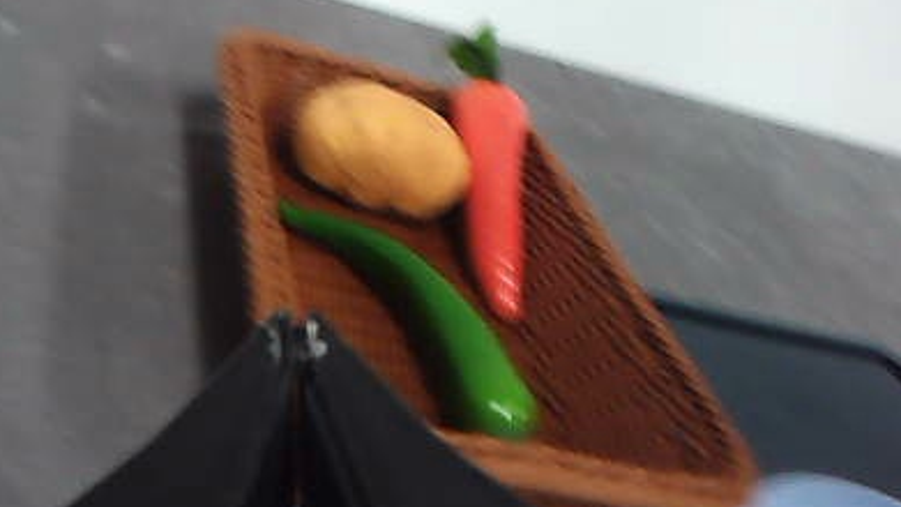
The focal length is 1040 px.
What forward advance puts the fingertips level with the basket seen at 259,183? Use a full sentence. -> The approach-axis offset between the TCP and the basket seen at 259,183 is 0.275 meters.
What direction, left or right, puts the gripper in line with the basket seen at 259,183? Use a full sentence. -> In this image, the basket seen at 259,183 sits on the gripper's left.
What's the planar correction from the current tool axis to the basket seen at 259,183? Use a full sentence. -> Move the gripper 0.015 meters to the left and 0.094 meters down.
